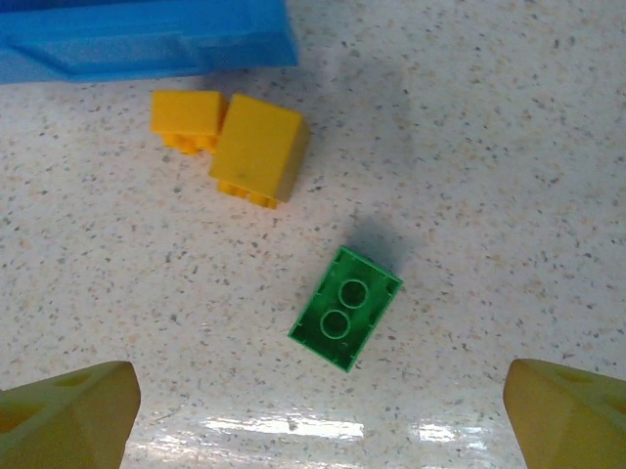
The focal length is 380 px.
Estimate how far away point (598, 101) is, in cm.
17.6
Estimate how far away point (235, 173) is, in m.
0.165
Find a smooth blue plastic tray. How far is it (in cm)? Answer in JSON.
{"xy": [53, 39], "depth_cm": 15.0}
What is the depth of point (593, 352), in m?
0.178
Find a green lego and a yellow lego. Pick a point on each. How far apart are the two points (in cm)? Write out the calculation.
Green lego: pixel (355, 292), depth ~ 17.7 cm
Yellow lego: pixel (264, 141), depth ~ 16.3 cm
Offset across the image ~ 7.8 cm
Depth offset = 17.7 - 16.3 = 1.4 cm
Distance = sqrt(offset across the image**2 + depth offset**2) = sqrt(7.8**2 + 1.4**2) = 7.9 cm
